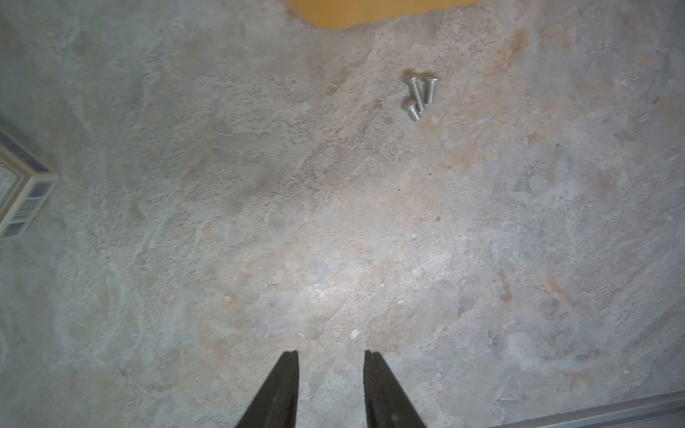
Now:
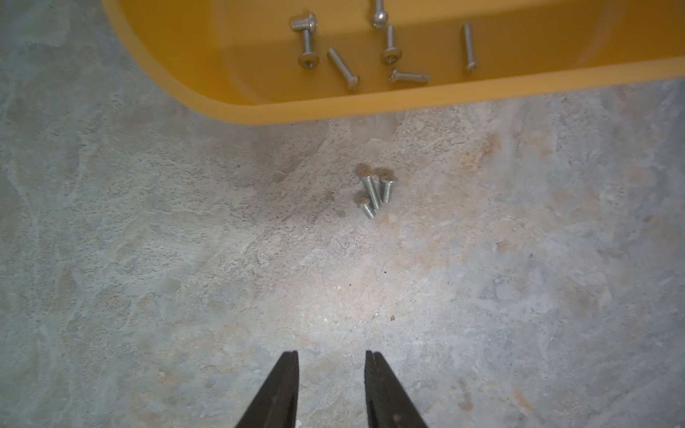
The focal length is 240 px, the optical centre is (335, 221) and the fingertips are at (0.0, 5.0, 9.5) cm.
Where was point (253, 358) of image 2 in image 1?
[313, 272]
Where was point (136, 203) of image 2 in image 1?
[198, 127]
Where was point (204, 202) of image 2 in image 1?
[262, 120]
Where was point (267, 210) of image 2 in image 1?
[321, 123]
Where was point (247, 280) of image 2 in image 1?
[304, 195]
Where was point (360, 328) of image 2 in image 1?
[410, 232]
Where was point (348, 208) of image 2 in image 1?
[395, 114]
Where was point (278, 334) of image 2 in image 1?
[335, 246]
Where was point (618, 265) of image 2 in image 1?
[632, 146]
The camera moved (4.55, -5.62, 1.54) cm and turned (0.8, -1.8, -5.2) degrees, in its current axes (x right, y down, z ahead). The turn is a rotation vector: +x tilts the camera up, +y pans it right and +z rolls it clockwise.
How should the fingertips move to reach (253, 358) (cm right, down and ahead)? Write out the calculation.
Match in image 1: (313, 272)
Lens distortion: small
Without the rotation = (313, 272) rotated by (-0.8, 1.8, 5.2) degrees = (316, 274)
Parallax in y = 274 - 358 = -84 px
Pixels from centre = 274 - 221 = 53 px
Depth = (focal length * move down - pixels from centre * move ahead) / parallax = (240 * (-5.62) - 53 * 1.54) / (-84) = (-1348.8 - 81.62) / (-84) = -1430.42 / (-84) = 17.0 cm
Right of the camera: about -5.8 cm
Down from the camera: about 9.1 cm
From the fingertips = (right, down, depth) - fingertips = (-5.8, 9.1, 17.0) - (0.0, 5.0, 9.5) = (-5.8, 4.1, 7.5) cm
Between the fingers? no
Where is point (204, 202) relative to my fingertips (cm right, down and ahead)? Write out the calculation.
Match in image 1: (262, 120)
Lens distortion: small, but non-square pixels can throw off triangulation
Depth: about 15.6 cm
Right of the camera = (x - centre x) * depth / focal length = (204 - 335) * 15.6 / 240 = -8.5 cm
Down from the camera = (y - centre y) * depth / focal length = (202 - 221) * 15.6 / 240 = -1.2 cm
From the fingertips = (right, down, depth) - fingertips = (-8.5, -1.2, 15.6) - (0.0, 5.0, 9.5) = (-8.5, -6.2, 6.1) cm
Between the fingers? no
